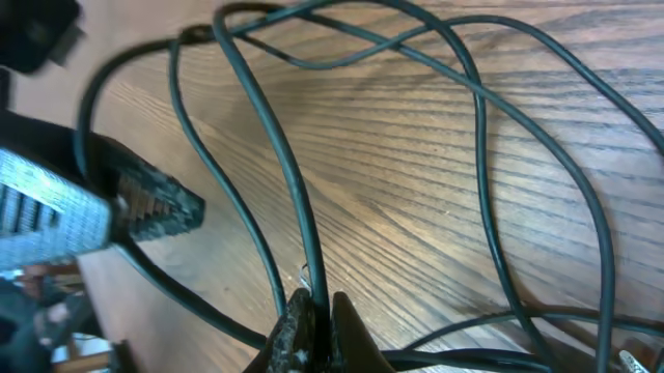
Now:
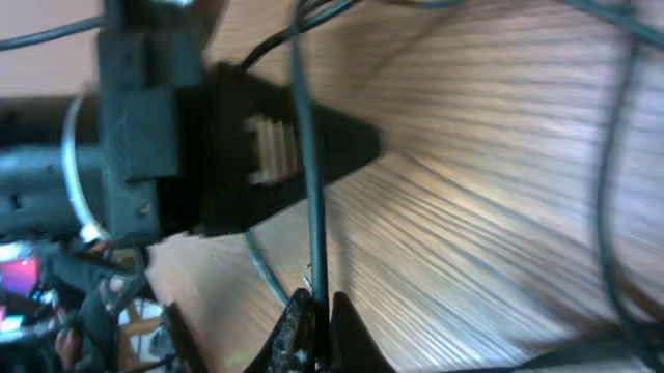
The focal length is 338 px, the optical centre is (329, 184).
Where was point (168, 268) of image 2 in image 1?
[121, 301]
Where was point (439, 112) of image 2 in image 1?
[404, 174]
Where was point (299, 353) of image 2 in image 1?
on the gripper
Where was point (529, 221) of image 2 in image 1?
[481, 282]
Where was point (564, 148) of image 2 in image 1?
[511, 219]
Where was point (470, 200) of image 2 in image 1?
[430, 258]
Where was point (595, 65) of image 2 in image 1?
[535, 150]
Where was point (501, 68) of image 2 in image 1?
[459, 142]
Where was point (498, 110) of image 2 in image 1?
[456, 178]
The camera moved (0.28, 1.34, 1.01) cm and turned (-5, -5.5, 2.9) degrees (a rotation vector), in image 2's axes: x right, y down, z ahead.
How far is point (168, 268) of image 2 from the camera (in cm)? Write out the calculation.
In image 1: (121, 301)
Lens distortion: small
Without the rotation = (121, 301) rotated by (5, 5.5, -2.9) degrees = (173, 273)
Parallax in x = 173 - 168 = 5 px, too small to triangulate
Estimated depth: about 56.5 cm
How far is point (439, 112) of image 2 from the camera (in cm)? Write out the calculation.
In image 1: (404, 174)
Lens distortion: small
Without the rotation = (404, 174) rotated by (5, 5.5, -2.9) degrees = (438, 139)
Parallax in y = 139 - 112 = 27 px
Pixels from centre = 139 - 184 = -45 px
Depth = (focal length * move down - pixels from centre * move ahead) / parallax = (338 * 1.34 - (-45) * 1.01) / 27 = (452.92 - (-45.45)) / 27 = 498.37 / 27 = 18.5 cm
